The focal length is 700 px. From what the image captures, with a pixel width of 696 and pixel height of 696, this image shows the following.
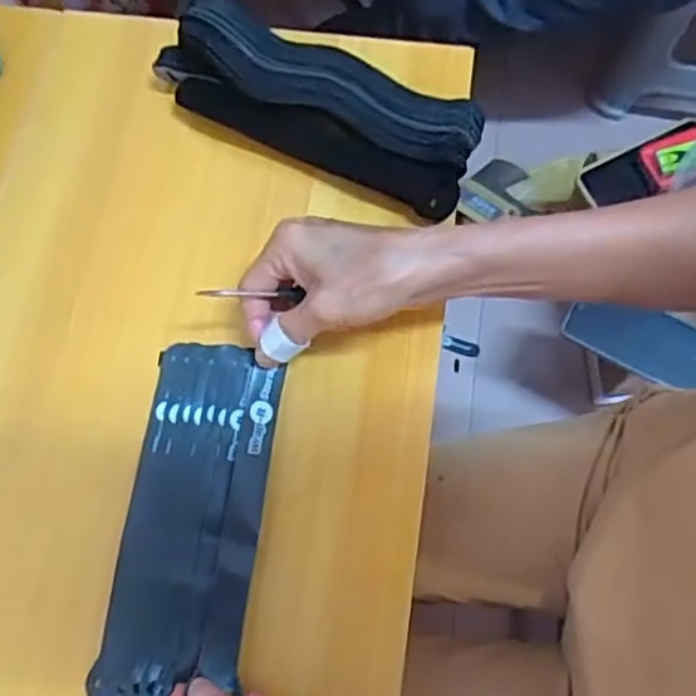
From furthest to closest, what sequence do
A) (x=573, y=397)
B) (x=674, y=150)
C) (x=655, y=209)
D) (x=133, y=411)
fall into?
(x=573, y=397) → (x=674, y=150) → (x=133, y=411) → (x=655, y=209)

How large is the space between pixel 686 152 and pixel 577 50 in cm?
21.7

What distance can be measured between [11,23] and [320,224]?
316 millimetres

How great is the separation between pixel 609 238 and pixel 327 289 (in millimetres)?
148

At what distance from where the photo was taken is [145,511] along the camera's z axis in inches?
15.76

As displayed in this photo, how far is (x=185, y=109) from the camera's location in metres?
0.466

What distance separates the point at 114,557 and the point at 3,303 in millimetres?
189

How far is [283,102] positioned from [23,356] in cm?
22.6

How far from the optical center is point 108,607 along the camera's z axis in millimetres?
383

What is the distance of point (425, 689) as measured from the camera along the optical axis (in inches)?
17.93

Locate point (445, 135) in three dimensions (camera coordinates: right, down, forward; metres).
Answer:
(0.059, -0.128, 0.426)

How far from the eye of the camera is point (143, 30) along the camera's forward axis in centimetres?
51.6

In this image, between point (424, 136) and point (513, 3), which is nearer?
point (424, 136)

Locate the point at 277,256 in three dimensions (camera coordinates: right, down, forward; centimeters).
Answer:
(-3.7, -4.8, 37.4)

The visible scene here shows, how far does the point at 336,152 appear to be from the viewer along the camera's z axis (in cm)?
45.0

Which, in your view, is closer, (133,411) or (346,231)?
(346,231)

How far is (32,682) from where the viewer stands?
0.377 m

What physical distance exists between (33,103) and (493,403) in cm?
61.1

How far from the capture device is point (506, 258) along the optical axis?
13.98 inches

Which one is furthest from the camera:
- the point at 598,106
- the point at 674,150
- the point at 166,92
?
the point at 598,106

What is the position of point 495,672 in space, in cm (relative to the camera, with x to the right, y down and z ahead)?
(10.0, 21.9, 46.5)

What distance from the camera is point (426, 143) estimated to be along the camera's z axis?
1.409 ft

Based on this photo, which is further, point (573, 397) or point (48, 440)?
point (573, 397)
